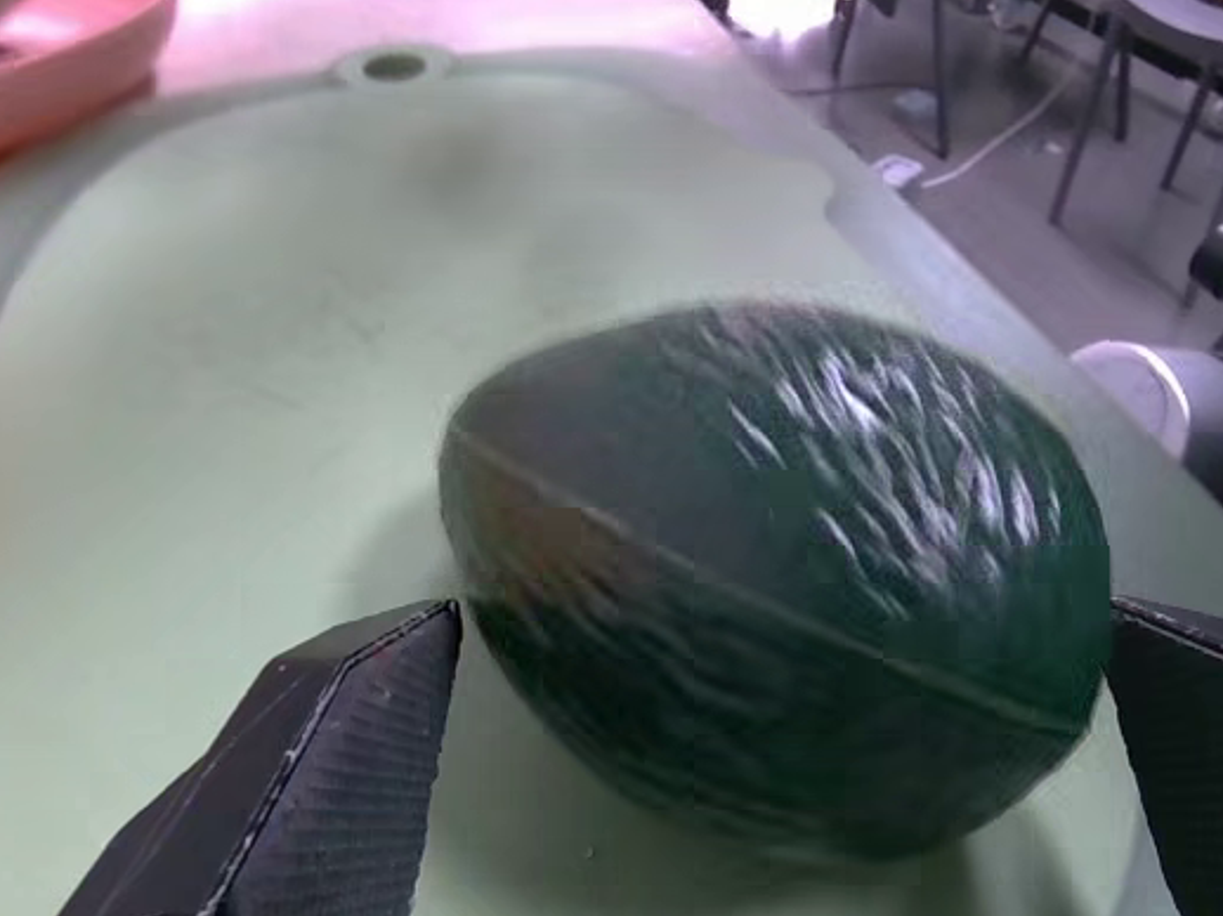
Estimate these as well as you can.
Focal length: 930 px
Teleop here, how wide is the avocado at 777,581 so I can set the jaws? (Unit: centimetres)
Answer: 6.5 cm
